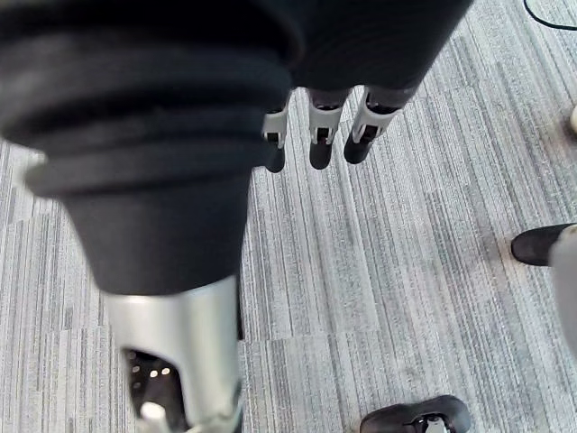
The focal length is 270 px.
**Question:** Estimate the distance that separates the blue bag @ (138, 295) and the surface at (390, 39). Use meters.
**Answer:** Not in this picture

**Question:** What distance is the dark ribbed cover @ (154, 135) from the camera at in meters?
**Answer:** 0.104

